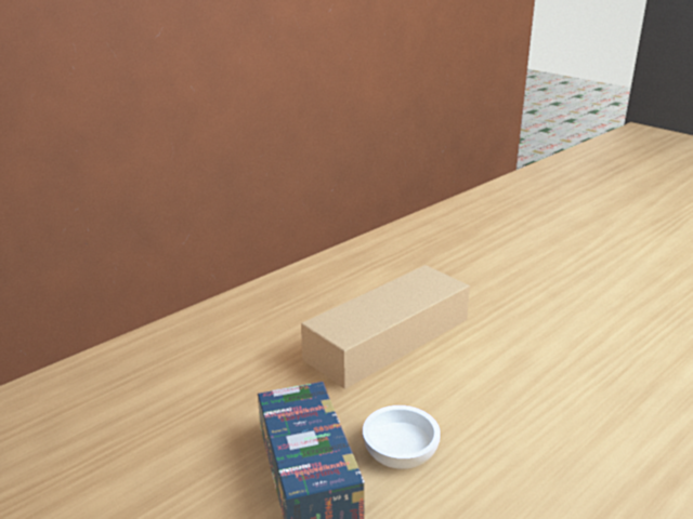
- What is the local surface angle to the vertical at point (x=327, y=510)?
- approx. 0 deg
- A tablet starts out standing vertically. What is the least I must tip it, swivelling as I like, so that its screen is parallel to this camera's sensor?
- approx. 28 deg
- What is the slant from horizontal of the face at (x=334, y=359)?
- approx. 90 deg
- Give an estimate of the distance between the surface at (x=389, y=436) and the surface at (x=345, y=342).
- approx. 3 inches
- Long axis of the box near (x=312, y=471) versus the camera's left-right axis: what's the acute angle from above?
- approx. 74 deg
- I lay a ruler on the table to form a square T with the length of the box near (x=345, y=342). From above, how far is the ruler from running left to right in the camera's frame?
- approx. 49 deg
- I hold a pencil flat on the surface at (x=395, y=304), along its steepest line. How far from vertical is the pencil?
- approx. 90 deg
